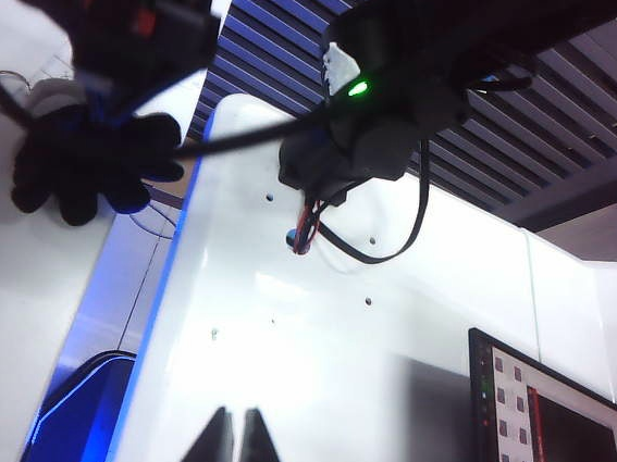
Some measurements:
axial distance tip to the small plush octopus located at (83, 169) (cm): 18.1
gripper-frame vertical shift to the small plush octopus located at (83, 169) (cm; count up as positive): -2.7
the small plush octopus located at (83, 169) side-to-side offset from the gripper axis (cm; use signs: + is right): -10.2
